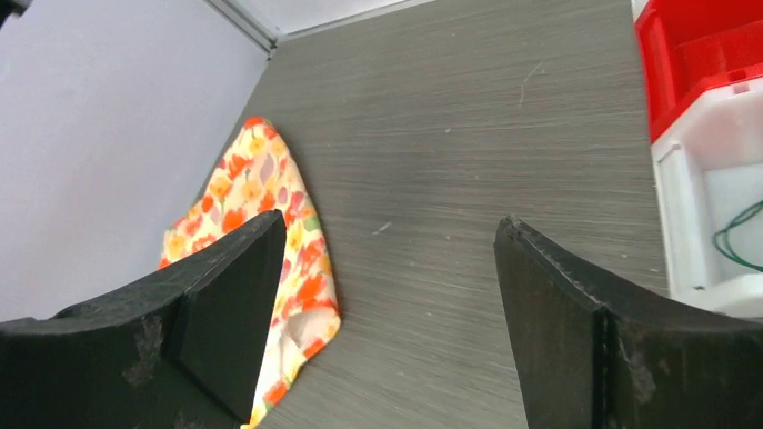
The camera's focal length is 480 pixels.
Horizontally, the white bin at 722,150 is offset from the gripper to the right.
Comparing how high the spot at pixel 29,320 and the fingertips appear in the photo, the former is lower.
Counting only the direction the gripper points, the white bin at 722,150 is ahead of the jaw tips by 12.1 cm.
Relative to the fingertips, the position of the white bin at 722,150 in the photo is higher.
